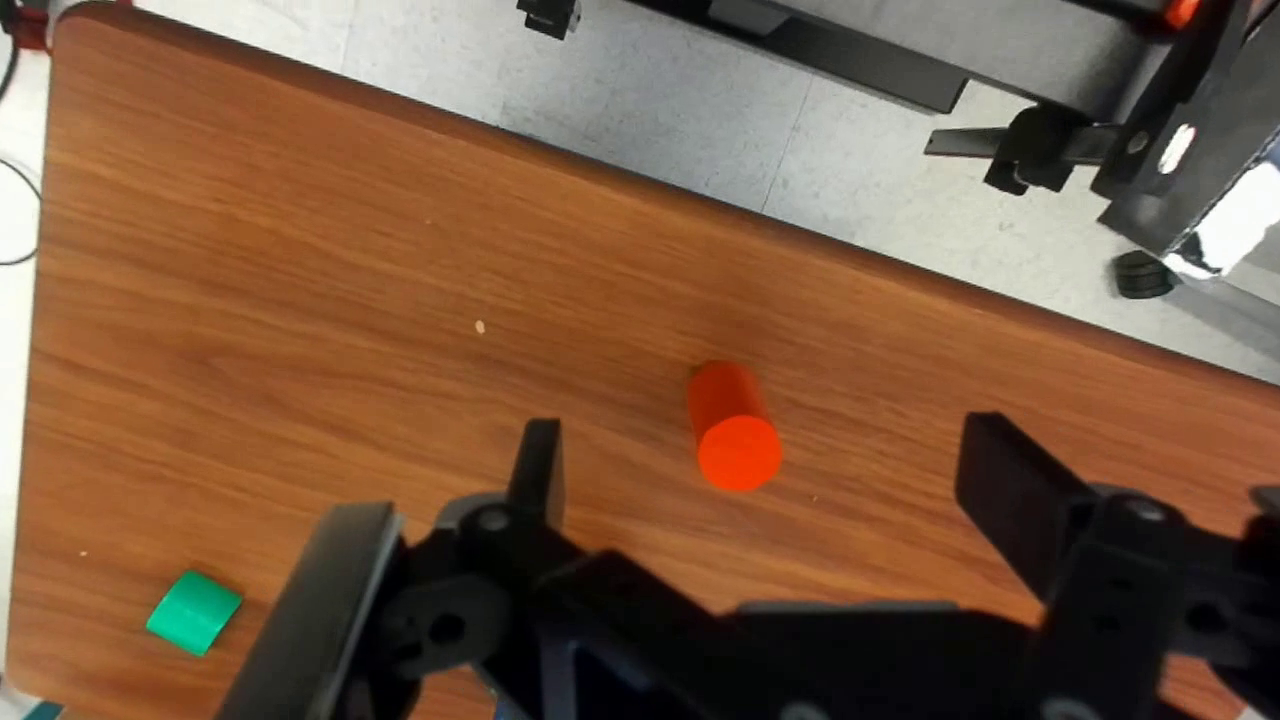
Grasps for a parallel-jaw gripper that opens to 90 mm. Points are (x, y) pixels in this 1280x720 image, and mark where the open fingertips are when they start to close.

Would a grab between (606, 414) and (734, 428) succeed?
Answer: No

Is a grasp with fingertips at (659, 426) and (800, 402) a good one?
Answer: Yes

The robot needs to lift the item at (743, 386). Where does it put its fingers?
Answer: [[667, 432], [793, 404]]

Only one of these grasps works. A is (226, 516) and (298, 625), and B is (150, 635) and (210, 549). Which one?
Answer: B

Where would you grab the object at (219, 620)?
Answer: [[152, 578], [249, 633]]

